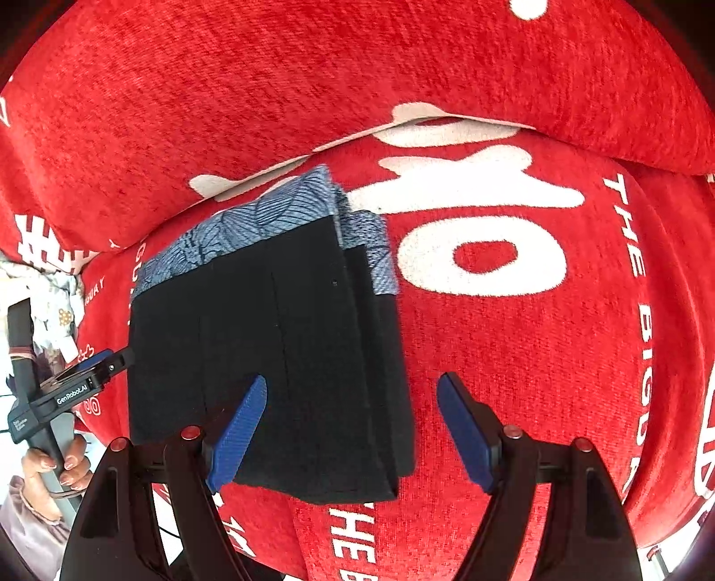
Is point (156, 229) further away from the camera than point (298, 247)?

yep

Estimate the camera's range to point (314, 520). I need it in cm. A rough figure will do. Digits only.

19

Depth of point (462, 166) from the viewer (cm)? A rough figure will do. Digits only.

18

